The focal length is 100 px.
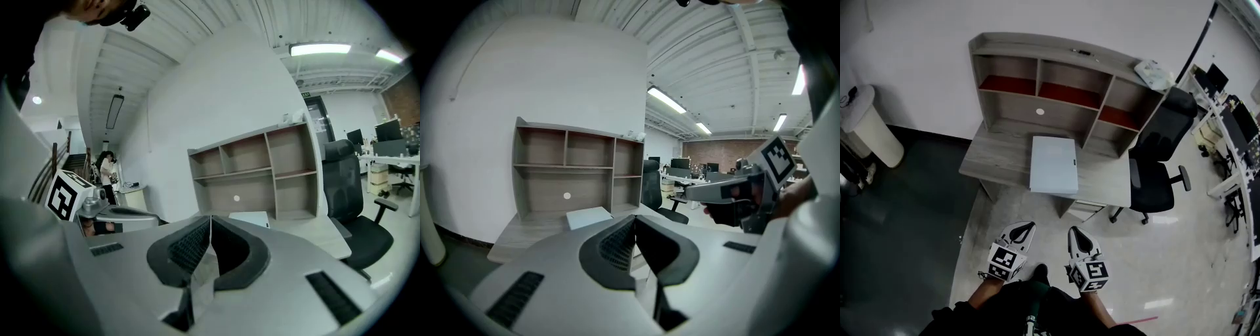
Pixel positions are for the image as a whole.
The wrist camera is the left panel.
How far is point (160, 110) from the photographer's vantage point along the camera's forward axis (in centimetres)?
132.5

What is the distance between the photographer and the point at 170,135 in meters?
1.21

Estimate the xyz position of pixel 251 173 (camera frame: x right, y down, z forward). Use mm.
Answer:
(315, 45, 717)

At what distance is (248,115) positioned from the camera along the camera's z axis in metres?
0.69

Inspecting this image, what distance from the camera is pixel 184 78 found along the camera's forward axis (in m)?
1.02

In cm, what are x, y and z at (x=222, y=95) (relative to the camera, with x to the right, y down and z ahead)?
(11.1, -64.9, 77.9)

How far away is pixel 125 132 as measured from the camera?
250.4cm

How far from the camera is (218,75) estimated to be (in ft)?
2.53

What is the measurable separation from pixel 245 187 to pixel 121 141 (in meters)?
4.40

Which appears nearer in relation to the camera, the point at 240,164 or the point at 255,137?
the point at 255,137

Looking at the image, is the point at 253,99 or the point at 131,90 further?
the point at 131,90

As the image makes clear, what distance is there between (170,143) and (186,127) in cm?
33.4

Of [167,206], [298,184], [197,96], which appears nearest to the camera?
[298,184]

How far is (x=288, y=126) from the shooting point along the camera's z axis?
454mm

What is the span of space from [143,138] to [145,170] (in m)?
0.61

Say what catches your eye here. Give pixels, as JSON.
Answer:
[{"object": "person", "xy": [106, 172]}]

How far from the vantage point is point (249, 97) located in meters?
0.66

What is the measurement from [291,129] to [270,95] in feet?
1.02
